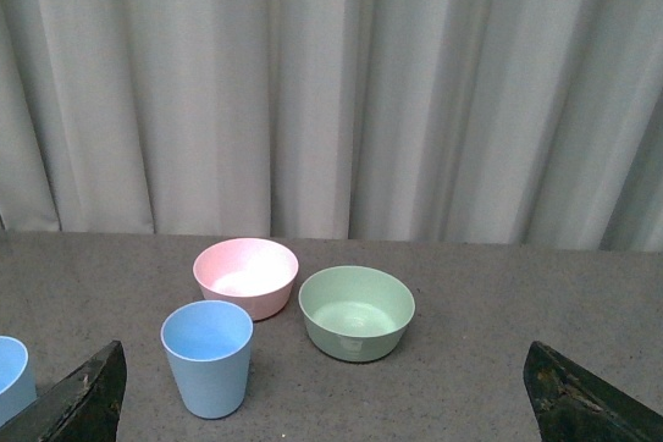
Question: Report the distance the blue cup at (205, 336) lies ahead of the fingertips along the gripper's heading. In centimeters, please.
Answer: 27.2 cm

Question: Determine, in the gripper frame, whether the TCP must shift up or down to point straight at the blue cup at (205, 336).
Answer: down

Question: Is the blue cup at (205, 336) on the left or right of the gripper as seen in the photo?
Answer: left

